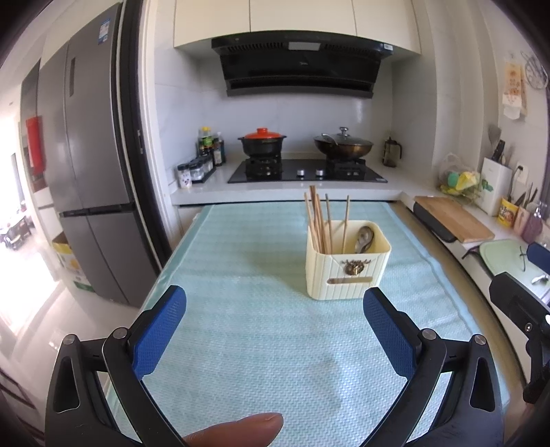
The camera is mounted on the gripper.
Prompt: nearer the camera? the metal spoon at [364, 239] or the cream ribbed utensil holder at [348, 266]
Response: The cream ribbed utensil holder is nearer.

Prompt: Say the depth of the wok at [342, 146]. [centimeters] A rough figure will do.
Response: About 90 cm.

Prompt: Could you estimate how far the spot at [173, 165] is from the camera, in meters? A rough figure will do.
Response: Close to 0.88 m.

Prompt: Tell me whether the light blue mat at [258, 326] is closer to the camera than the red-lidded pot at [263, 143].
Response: Yep.

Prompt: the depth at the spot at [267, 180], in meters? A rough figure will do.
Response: Estimated at 0.93 m.

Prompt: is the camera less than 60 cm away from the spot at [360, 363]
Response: Yep.

